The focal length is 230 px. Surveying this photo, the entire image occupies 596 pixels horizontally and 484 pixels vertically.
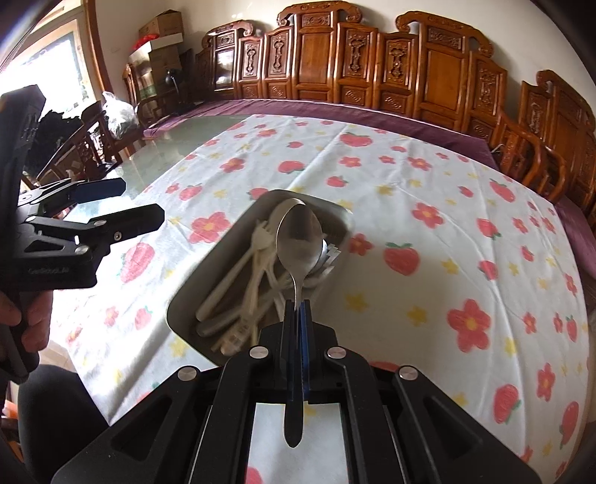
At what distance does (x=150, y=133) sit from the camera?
1153 mm

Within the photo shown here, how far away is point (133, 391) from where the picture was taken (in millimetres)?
178

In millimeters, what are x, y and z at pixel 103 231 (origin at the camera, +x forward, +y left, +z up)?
(90, 103, 11)

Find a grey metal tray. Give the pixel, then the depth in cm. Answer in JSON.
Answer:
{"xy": [209, 276], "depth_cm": 23.7}

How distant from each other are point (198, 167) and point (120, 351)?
1.334 ft

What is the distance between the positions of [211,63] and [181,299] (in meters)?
1.866

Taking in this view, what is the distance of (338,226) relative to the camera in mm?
274

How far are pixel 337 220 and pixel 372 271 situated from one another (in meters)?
0.074

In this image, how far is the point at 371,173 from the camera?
0.391m

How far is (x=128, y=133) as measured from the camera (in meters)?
1.211

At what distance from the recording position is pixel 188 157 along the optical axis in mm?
509

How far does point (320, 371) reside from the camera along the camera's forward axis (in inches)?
2.88

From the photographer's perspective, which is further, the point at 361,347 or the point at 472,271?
the point at 472,271

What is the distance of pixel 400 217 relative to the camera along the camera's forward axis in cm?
31.6

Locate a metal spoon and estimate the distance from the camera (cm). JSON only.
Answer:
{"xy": [300, 238], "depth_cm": 14.2}

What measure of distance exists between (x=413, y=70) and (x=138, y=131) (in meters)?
1.847

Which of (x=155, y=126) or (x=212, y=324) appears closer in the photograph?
(x=212, y=324)

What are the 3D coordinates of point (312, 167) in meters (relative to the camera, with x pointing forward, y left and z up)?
(0.414, -0.030, 0.159)

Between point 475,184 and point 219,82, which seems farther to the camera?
point 219,82
